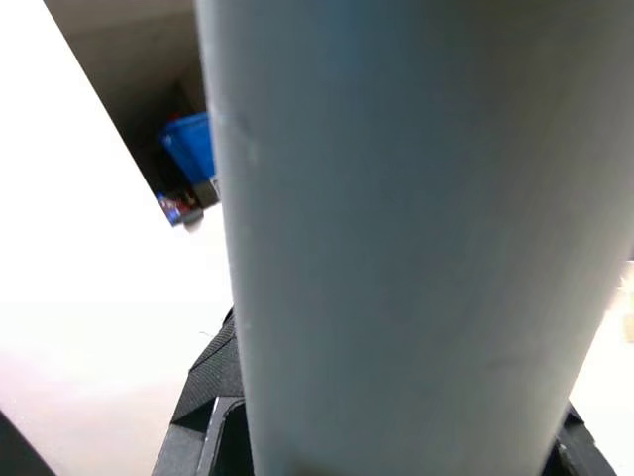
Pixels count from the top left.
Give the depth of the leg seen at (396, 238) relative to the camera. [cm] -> The depth is 4.1 cm.
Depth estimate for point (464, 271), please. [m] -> Somewhere near 0.042 m.
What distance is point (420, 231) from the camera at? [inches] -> It's 1.6 in away.
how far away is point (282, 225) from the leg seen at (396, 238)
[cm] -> 1.3 cm or so.
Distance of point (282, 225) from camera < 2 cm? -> No.
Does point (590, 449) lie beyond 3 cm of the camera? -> Yes.
